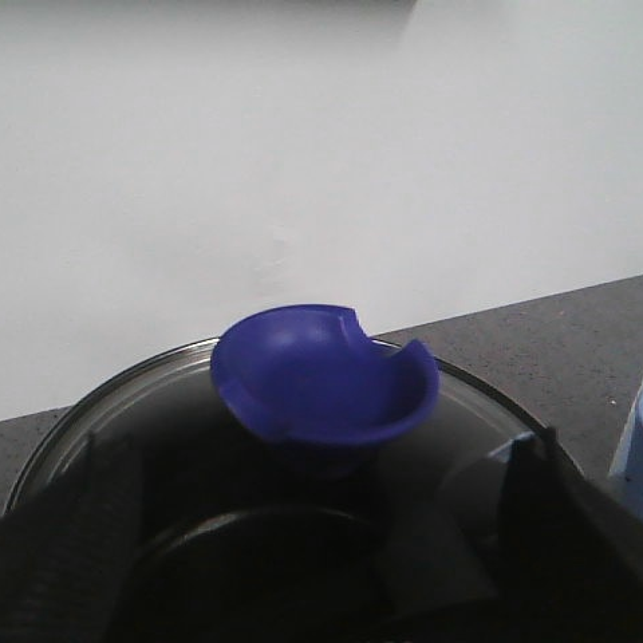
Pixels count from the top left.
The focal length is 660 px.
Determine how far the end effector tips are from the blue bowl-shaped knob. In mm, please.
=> about 65 millimetres
